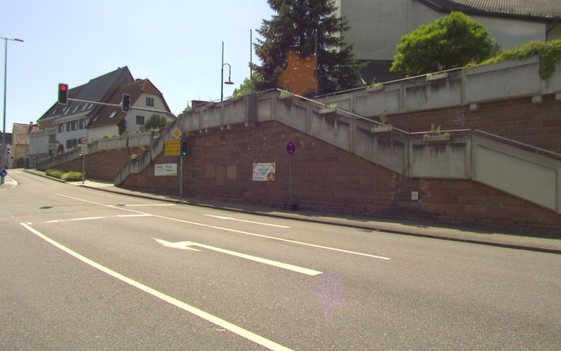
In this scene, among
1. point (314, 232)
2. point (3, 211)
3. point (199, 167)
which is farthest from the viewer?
point (199, 167)

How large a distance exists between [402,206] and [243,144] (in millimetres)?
9266

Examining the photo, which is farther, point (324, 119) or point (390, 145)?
point (324, 119)

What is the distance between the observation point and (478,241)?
30.7 ft

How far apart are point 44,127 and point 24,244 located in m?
75.8

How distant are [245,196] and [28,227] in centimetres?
1016

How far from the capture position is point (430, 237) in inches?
399

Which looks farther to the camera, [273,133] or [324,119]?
[273,133]

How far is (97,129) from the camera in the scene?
177 feet

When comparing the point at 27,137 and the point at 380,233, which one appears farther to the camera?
the point at 27,137

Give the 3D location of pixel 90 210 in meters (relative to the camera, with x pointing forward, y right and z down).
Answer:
(15.70, -8.01, 1.44)

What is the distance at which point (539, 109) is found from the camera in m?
12.4

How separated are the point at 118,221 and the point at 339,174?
26.8ft

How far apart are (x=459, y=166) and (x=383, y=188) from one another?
9.12 feet

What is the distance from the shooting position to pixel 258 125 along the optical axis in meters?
18.6

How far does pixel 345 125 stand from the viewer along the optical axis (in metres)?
14.5

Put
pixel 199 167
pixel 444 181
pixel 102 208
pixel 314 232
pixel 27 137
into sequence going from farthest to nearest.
pixel 27 137 > pixel 199 167 > pixel 102 208 > pixel 444 181 > pixel 314 232

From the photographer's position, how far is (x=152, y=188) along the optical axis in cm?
2741

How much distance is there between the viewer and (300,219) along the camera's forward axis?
45.5 feet

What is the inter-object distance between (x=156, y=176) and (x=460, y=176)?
21.0 m

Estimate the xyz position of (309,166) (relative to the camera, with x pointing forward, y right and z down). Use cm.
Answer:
(1611, 122, -40)

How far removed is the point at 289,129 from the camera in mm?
16848

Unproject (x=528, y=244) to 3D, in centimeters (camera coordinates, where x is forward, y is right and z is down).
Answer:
(891, 572, 153)
